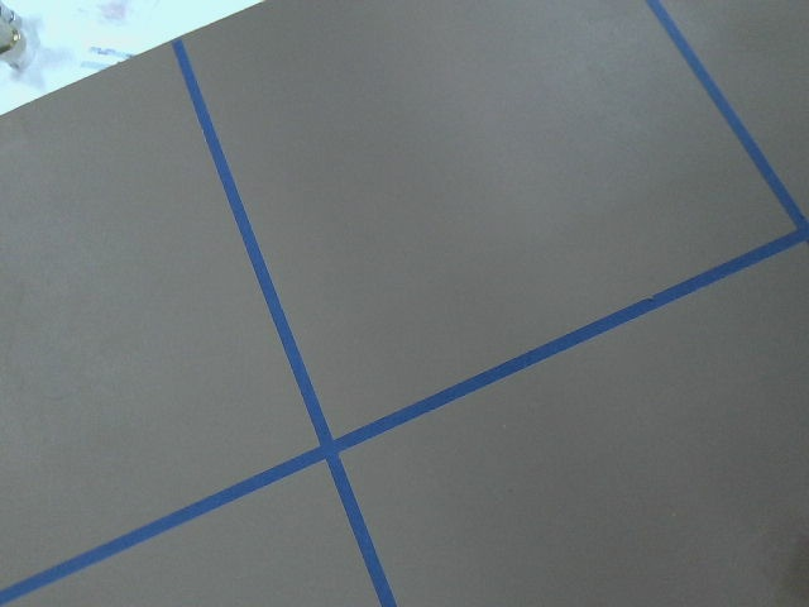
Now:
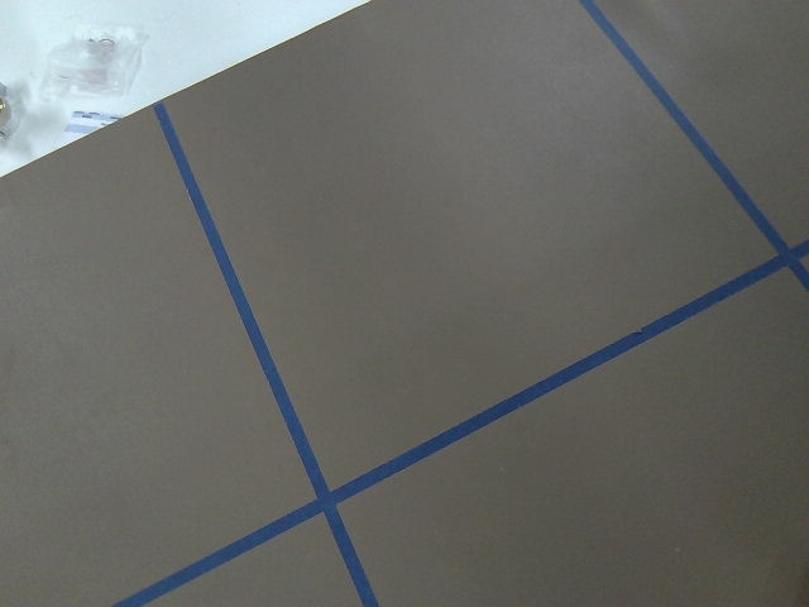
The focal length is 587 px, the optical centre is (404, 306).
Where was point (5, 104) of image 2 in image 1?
[20, 35]
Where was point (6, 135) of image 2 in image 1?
[21, 68]
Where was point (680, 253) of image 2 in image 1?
[699, 222]
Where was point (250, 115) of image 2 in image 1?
[269, 58]
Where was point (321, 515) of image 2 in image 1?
[323, 462]
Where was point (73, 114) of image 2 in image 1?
[89, 50]
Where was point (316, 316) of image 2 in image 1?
[327, 266]
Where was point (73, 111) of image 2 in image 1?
[89, 47]
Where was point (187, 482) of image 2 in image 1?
[192, 422]
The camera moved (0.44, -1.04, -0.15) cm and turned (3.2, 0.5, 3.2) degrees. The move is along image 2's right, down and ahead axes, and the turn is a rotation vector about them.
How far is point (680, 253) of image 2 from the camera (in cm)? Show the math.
Match in image 1: (699, 222)
Lens distortion: small
Corrected for the turn = (699, 222) rotated by (-3.2, -0.5, -3.2) degrees = (686, 240)
Disparity in y = 240 - 253 = -13 px
Pixels from centre = 240 - 306 = -66 px
Depth = (focal length × move down - pixels from centre × move ahead) / disparity = (587 × (-1.04) - (-66) × (-0.15)) / (-13) = (-610.48 - 9.9) / (-13) = -620.38 / (-13) = 47.7 cm
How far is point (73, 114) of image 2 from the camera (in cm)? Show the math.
Match in image 1: (89, 50)
Lens distortion: small
Corrected for the turn = (89, 50) rotated by (-3.2, -0.5, -3.2) degrees = (77, 105)
Disparity in y = 105 - 114 = -9 px, too small to triangulate
Estimated depth ≈ 69.4 cm
